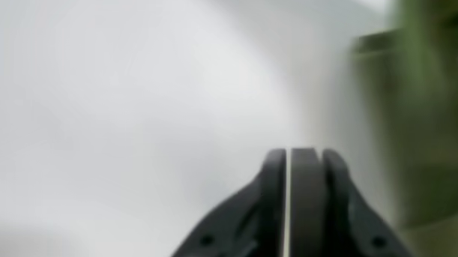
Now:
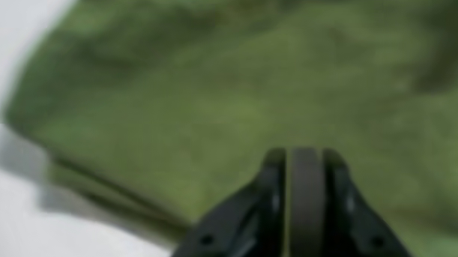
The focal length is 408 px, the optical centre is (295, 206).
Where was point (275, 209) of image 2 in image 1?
on the gripper
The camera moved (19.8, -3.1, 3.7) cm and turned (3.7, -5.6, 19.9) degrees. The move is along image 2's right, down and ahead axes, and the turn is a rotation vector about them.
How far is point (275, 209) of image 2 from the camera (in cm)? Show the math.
Match in image 1: it moves with the camera, so can't triangulate
Depth ~ 9.5 cm
